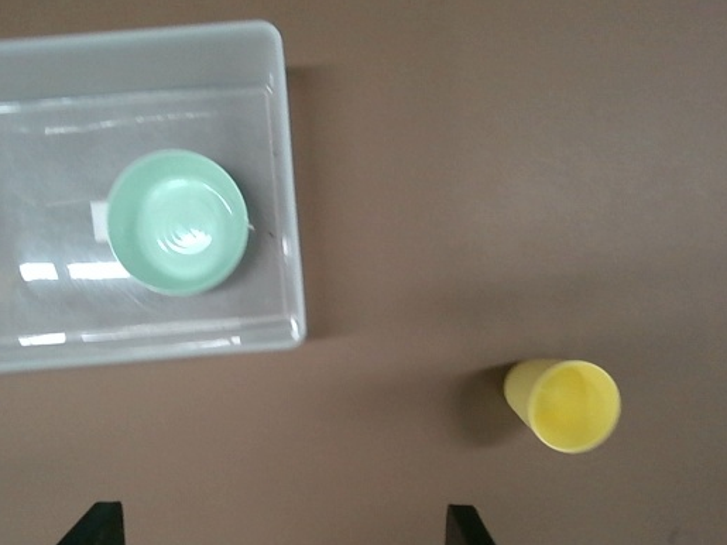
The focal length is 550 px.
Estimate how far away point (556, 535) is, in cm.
54.9
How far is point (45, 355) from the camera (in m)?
0.469
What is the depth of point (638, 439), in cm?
54.1
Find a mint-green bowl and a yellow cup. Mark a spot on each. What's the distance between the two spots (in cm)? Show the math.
Mint-green bowl: at (178, 218), depth ≈ 50.1 cm
Yellow cup: at (566, 401), depth ≈ 49.8 cm
Offset in the image plane ≈ 39.3 cm
Depth offset = 50.1 - 49.8 = 0.3 cm
Straight-line distance = sqrt(offset in the image plane^2 + depth offset^2) = sqrt(39.3^2 + 0.3^2) = 39.3 cm
